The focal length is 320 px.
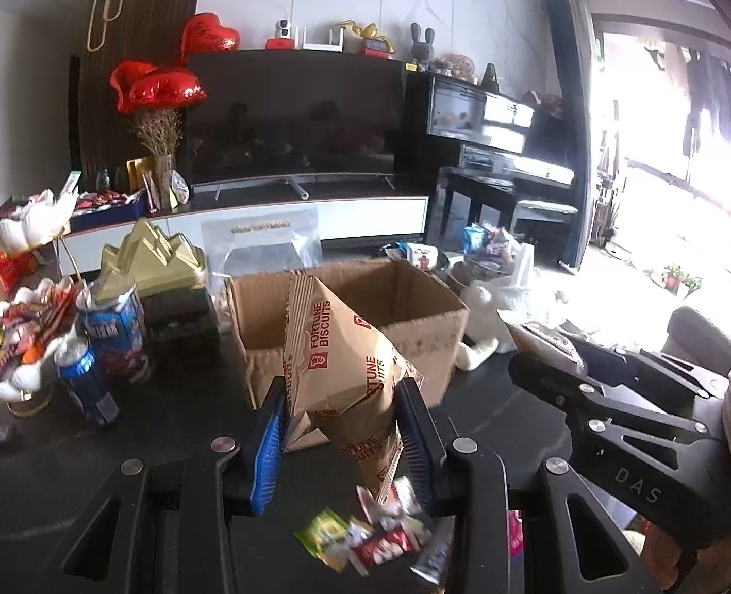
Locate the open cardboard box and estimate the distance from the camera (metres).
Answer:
(429, 336), 0.311 metres

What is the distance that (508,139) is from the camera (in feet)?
5.971

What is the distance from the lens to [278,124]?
1.407 metres

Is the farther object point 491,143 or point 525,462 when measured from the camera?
point 491,143

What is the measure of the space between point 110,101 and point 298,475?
185.2cm

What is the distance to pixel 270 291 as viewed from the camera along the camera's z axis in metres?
0.373

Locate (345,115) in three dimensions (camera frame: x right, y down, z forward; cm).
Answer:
(-9.4, -97.8, 150.7)

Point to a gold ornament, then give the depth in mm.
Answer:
(156, 260), 420 mm

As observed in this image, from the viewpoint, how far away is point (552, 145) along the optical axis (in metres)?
1.944

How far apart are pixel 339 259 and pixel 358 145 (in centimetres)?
65.8

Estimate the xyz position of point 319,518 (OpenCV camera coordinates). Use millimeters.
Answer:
(-40, 212, 246)

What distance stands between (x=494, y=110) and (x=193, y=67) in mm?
1754

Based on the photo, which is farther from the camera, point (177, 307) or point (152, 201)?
point (152, 201)

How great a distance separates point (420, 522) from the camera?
25.2 centimetres

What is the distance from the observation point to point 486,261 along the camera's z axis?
645 mm

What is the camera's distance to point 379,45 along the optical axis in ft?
4.395

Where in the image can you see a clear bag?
(264,243)

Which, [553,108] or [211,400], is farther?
[553,108]

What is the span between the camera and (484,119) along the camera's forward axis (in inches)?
65.96

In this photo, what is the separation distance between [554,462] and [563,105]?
8.993 feet
